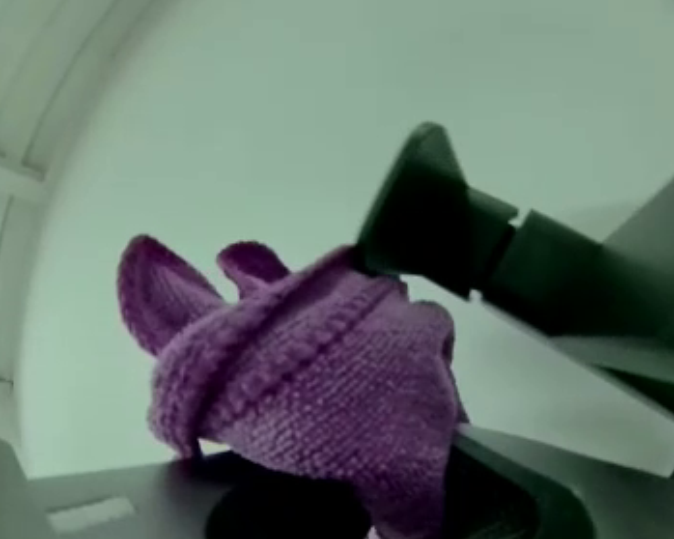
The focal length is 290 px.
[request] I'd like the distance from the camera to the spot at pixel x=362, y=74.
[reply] 0.25 m
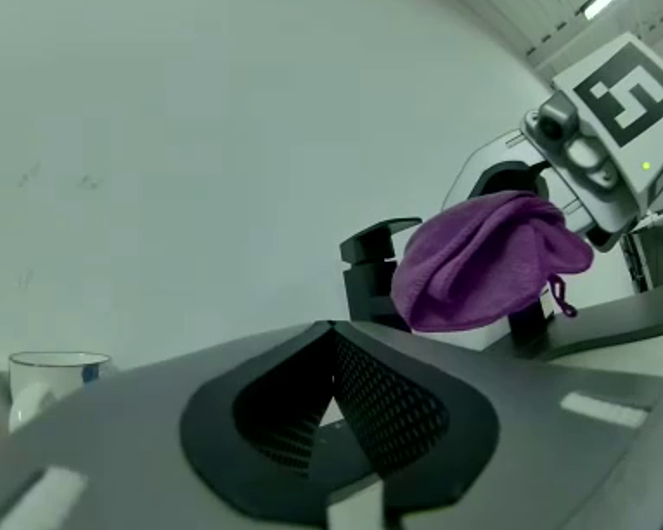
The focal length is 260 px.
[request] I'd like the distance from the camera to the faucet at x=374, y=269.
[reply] 0.25 m
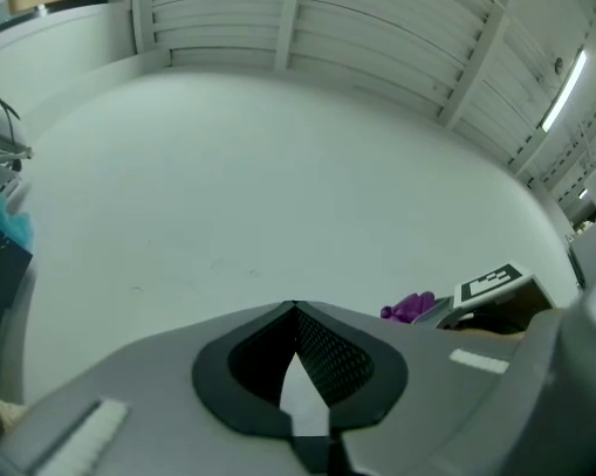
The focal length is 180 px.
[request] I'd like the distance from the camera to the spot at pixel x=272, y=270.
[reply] 0.32 m
